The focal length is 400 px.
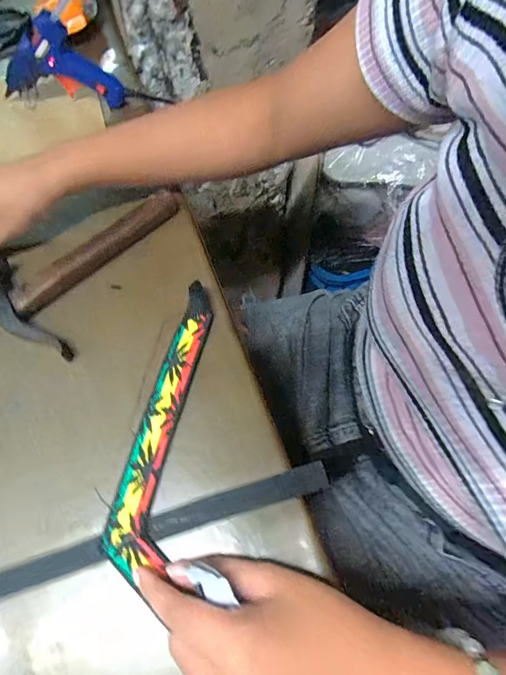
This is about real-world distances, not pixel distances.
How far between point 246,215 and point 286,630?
613 mm

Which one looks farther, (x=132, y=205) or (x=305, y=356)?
(x=305, y=356)

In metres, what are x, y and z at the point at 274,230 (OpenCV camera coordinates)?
(0.036, -0.197, 0.747)

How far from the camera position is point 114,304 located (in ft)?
1.10

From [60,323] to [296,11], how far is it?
0.42 metres

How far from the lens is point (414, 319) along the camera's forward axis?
0.23 meters

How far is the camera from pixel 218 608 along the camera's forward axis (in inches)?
8.37

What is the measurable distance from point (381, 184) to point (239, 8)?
1.267ft

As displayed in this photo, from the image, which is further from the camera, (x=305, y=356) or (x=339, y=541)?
(x=305, y=356)

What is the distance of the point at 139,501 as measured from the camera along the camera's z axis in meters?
0.27

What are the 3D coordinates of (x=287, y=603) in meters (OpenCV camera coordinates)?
(0.016, 0.135, 0.215)

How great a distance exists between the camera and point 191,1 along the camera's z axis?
1.268ft

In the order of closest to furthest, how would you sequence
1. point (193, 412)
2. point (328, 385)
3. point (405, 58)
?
point (405, 58) < point (193, 412) < point (328, 385)

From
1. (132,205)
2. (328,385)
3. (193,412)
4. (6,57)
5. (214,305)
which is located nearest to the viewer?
(193,412)

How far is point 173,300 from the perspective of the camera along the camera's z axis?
1.108ft

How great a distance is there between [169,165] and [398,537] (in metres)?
0.38

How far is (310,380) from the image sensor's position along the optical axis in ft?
1.45

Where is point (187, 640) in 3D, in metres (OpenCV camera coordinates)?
(-0.034, 0.152, 0.206)

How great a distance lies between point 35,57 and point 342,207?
1.708 feet

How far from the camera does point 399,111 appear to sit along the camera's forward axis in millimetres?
262

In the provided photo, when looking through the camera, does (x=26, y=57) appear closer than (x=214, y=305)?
No

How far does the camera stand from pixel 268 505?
0.892ft

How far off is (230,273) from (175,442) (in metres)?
0.54
